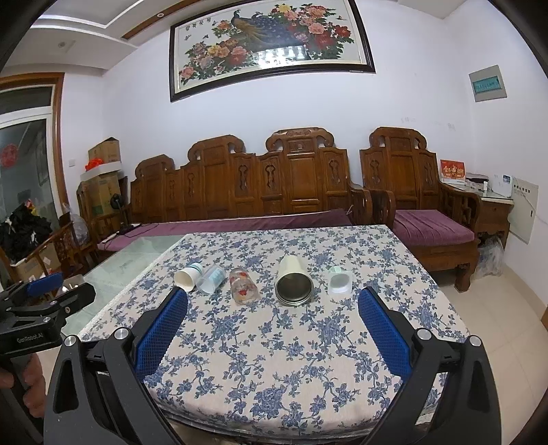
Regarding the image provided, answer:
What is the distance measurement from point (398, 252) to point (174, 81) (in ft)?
7.174

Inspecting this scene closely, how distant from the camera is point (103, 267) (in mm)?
766

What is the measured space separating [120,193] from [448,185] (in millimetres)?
3132

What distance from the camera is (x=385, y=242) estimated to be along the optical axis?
731 mm

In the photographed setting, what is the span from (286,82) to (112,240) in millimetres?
1962

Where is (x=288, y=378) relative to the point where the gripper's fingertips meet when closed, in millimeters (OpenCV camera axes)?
(26, 218, 169)

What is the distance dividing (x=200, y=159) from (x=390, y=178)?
1.577 meters

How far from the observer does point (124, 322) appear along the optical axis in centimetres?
42.8

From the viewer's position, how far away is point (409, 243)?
93.5 centimetres

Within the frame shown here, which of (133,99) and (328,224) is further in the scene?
(133,99)

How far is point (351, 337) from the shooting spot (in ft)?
1.201

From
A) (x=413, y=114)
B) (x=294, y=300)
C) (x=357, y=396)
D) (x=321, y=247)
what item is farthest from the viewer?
(x=413, y=114)

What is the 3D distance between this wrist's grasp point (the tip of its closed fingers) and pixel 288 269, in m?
0.365

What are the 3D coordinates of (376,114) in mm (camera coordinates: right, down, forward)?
(820, -922, 1343)

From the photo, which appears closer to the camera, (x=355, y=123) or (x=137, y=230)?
(x=355, y=123)

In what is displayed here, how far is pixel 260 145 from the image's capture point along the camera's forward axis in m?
1.597

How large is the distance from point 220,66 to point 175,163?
100.0cm

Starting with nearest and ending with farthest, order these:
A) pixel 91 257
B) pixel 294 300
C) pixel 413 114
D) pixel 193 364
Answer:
1. pixel 193 364
2. pixel 294 300
3. pixel 413 114
4. pixel 91 257

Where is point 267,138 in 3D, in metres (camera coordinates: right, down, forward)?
(-0.044, -0.732, 1.569)

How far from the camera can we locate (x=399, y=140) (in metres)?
1.338

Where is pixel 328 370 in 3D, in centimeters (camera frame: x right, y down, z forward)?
(9.8, 24.6, 30.1)

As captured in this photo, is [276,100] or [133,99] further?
[133,99]

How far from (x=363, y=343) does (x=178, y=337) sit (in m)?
0.397

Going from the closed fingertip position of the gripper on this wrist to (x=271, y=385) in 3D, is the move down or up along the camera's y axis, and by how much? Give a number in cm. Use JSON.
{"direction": "down", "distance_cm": 22.6}

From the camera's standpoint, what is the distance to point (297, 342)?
0.378 m

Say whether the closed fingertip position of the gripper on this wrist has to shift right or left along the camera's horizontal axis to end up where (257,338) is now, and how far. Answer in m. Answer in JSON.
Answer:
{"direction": "left", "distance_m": 0.034}

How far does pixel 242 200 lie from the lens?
1.655m
